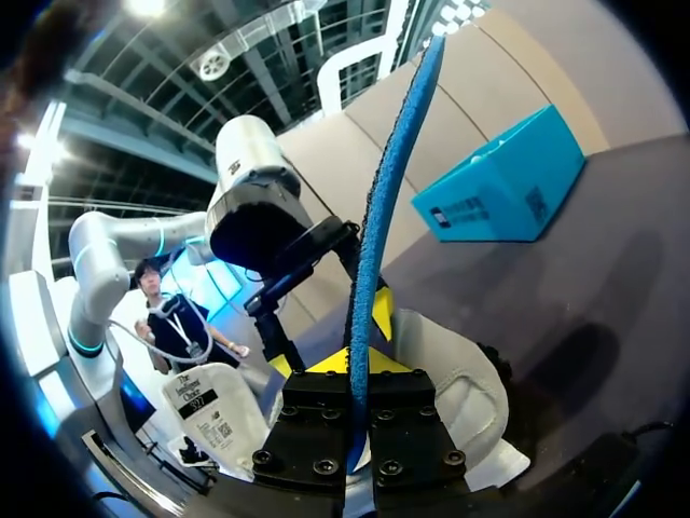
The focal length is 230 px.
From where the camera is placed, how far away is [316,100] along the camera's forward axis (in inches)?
201.02

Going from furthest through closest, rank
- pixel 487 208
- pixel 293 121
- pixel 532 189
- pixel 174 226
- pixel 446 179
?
1. pixel 293 121
2. pixel 174 226
3. pixel 446 179
4. pixel 487 208
5. pixel 532 189

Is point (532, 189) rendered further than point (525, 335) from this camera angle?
Yes

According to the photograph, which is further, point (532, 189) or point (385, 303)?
point (532, 189)

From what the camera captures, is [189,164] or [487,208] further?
[189,164]

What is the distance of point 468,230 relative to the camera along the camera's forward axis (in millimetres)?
422

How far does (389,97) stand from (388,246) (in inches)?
50.69

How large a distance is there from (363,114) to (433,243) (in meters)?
1.61

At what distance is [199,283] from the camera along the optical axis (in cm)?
165.2

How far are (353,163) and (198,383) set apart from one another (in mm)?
1746

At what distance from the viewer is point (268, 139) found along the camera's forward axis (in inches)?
9.82

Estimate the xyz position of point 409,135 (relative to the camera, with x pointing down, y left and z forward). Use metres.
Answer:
(-0.043, -0.016, 0.065)

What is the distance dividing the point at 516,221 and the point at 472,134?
171.8 cm

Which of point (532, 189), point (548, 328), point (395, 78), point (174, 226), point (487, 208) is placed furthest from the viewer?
point (395, 78)

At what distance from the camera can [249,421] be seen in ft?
0.40

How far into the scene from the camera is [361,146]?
167.7 cm

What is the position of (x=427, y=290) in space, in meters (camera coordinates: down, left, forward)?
(0.047, -0.126, 0.408)

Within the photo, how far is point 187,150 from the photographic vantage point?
3.77 meters

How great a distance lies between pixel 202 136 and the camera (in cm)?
385.3

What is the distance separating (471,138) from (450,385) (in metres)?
1.98

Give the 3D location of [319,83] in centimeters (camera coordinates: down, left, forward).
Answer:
(-441.6, 97.9, 414.7)

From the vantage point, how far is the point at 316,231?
0.18 metres
